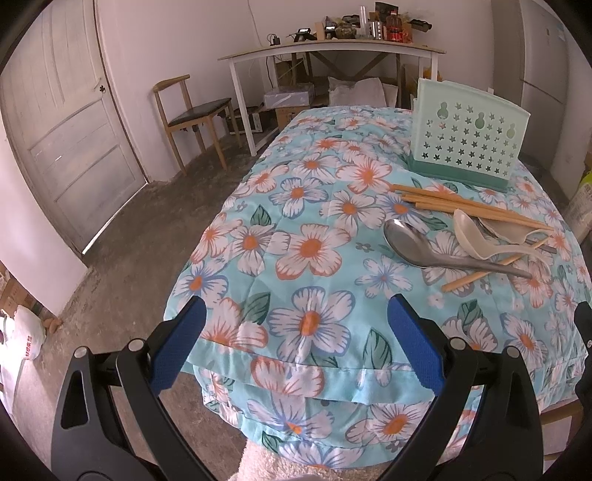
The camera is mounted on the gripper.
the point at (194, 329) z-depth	9.2 centimeters.
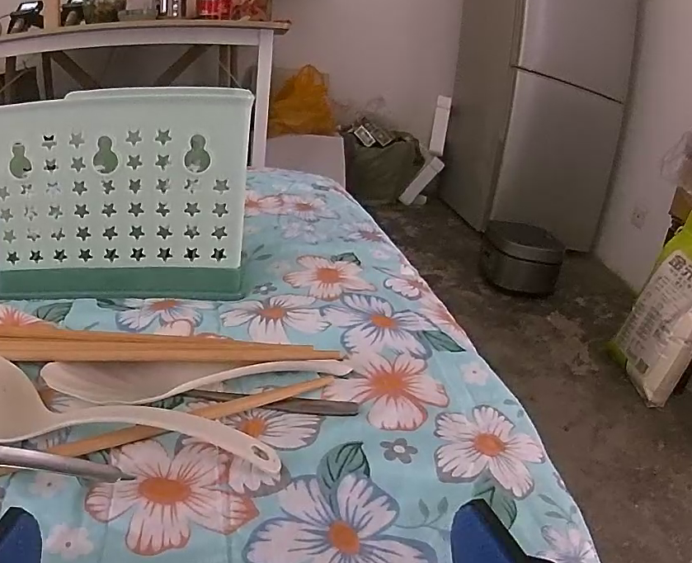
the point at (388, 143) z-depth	222.7 centimeters.
